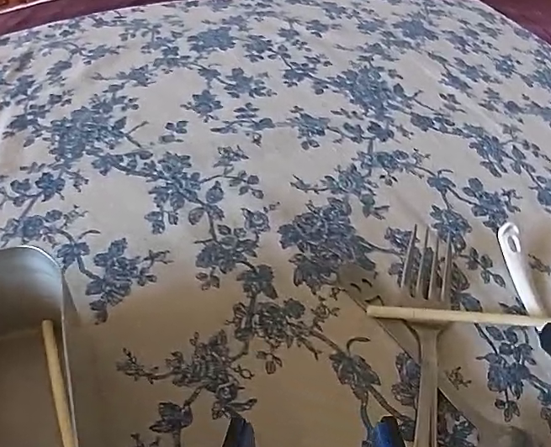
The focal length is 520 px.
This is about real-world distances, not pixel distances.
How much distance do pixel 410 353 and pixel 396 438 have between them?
130mm

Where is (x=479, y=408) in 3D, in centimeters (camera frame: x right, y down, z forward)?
(9.1, 8.1, 20.6)

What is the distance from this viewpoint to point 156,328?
0.237 metres

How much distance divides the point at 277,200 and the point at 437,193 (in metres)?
0.104

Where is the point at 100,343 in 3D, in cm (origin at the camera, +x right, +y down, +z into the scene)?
(-8.3, 5.4, 23.0)

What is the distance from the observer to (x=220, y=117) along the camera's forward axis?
38.2 centimetres

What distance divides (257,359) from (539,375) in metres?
0.138

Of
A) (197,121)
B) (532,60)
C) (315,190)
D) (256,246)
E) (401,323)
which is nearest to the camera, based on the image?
(401,323)

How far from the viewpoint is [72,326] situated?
0.187 meters

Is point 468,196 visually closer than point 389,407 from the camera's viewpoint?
No

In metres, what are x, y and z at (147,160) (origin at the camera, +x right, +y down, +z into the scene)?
(-0.084, -0.043, 0.333)

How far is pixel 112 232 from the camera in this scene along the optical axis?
0.941 feet

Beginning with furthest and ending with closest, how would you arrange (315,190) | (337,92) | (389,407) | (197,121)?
(337,92) > (197,121) > (315,190) > (389,407)

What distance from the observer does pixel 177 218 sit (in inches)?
11.60

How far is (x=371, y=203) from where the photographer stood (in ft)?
1.020

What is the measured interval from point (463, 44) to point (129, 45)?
0.362m

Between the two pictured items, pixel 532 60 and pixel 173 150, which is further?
pixel 532 60

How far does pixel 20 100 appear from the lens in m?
0.414

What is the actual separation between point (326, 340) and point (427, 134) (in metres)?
0.209

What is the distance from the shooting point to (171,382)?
0.216 metres

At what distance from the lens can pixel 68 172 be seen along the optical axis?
321mm

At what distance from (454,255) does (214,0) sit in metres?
0.475
